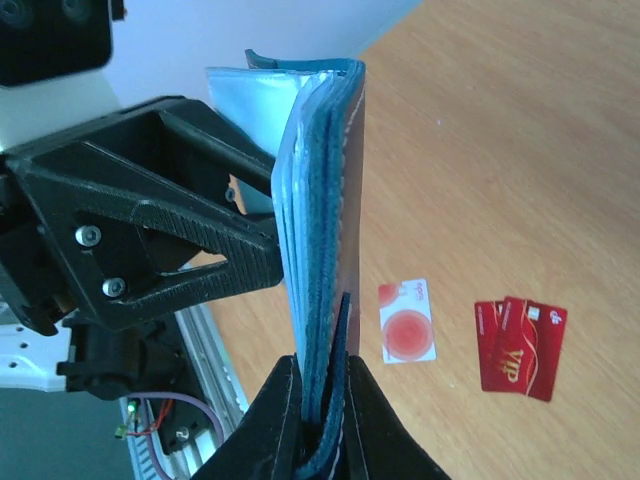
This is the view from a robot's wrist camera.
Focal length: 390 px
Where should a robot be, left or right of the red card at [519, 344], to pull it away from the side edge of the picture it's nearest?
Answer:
left
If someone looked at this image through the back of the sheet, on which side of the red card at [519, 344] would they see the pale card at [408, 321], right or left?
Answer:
right
